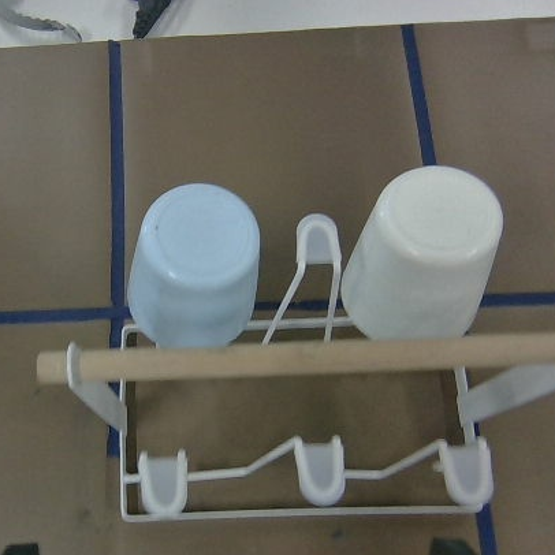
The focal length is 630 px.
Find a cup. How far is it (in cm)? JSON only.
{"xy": [192, 286], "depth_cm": 29.2}
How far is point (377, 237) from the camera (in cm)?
31.4
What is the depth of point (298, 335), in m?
0.44
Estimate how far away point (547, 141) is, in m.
0.47
